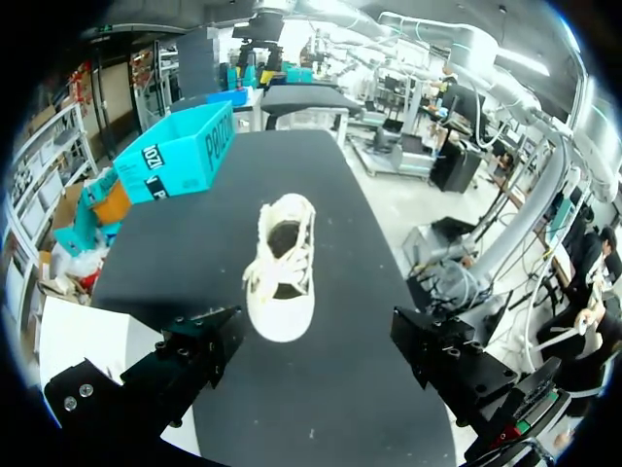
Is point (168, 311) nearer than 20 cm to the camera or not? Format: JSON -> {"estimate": false}
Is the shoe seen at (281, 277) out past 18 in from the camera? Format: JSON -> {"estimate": false}
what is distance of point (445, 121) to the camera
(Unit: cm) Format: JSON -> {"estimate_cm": 165.1}
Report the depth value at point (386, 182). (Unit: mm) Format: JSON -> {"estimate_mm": 1905}
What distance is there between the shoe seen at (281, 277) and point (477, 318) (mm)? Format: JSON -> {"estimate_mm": 1023}
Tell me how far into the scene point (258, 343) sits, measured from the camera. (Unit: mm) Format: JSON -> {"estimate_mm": 261}
